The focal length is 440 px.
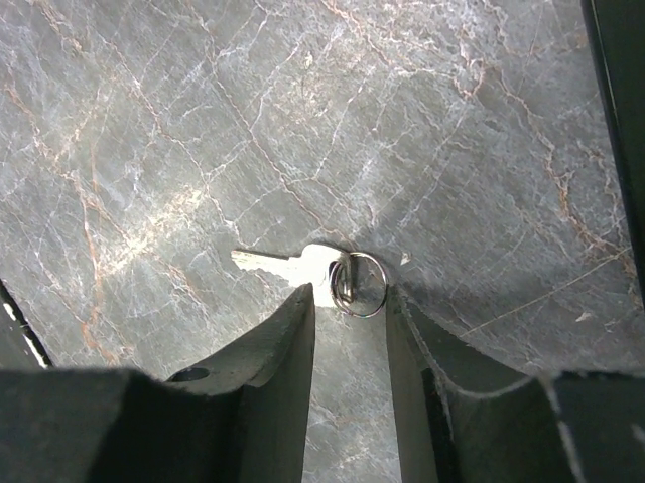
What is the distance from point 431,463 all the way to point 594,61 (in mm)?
101

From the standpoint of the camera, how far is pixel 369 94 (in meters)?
0.14

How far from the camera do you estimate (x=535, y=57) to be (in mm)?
115

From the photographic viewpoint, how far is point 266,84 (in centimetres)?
15.3

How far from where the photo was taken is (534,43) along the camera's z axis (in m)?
0.11

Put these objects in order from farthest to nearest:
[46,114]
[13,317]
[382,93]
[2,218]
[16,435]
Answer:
1. [13,317]
2. [2,218]
3. [46,114]
4. [382,93]
5. [16,435]

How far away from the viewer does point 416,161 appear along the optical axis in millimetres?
136

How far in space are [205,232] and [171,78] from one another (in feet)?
0.20

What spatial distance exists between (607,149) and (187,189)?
14.9 centimetres

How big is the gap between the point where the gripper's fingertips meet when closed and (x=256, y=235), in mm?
46

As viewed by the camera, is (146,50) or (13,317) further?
(13,317)

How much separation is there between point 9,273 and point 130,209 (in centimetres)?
10.8

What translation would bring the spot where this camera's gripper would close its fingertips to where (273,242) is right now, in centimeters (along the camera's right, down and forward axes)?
(-2.8, -1.7, 2.0)

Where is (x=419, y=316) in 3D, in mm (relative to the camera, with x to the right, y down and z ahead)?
(25, 19, 110)

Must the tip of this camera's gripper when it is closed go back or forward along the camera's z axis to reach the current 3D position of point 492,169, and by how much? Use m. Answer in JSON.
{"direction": "back", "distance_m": 0.022}

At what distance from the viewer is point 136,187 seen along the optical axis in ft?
0.63

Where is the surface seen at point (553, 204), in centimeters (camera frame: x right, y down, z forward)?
(6.7, -1.1, 12.2)

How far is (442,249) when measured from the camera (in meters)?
0.14

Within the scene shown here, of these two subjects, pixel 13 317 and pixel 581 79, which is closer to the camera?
pixel 581 79

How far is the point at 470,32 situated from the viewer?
0.12 meters

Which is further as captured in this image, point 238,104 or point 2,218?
point 2,218

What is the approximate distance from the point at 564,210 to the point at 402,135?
53mm

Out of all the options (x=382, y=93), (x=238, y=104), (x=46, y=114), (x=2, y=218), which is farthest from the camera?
(x=2, y=218)

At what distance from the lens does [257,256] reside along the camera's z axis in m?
0.17

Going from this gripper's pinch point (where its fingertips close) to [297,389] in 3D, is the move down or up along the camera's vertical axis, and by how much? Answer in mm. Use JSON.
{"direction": "down", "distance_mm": 18}

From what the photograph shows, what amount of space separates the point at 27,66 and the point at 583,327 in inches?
9.76

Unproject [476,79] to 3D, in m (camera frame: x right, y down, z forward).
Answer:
(0.045, -0.047, 0.123)
